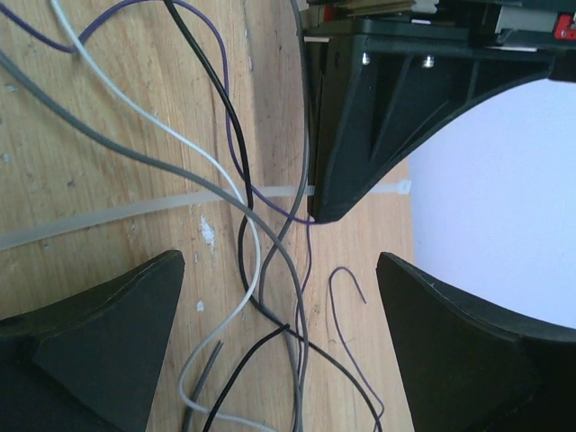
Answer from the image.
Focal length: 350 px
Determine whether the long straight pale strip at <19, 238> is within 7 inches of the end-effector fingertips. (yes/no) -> Yes.
